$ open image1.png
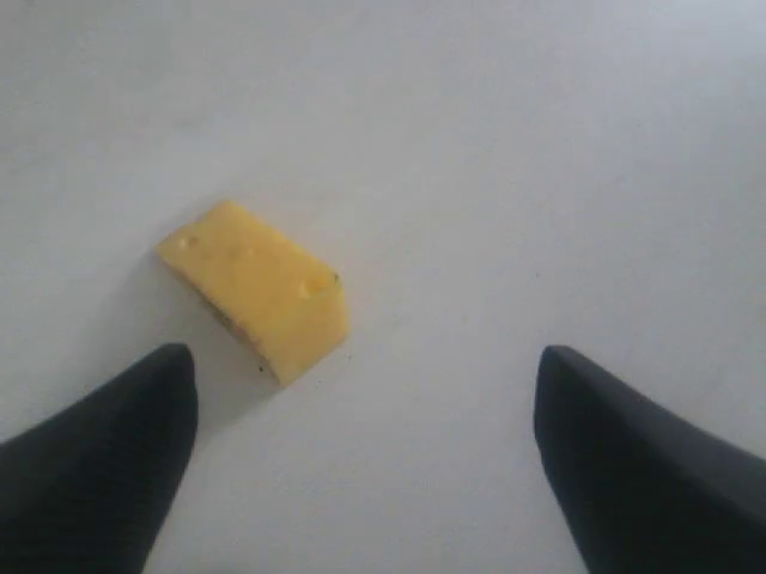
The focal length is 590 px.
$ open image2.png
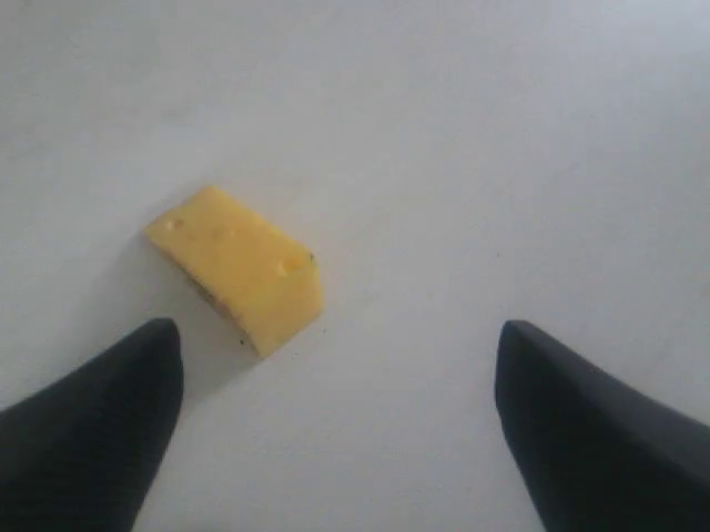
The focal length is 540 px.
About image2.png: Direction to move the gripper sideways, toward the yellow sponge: left.
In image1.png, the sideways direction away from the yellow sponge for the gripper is right.
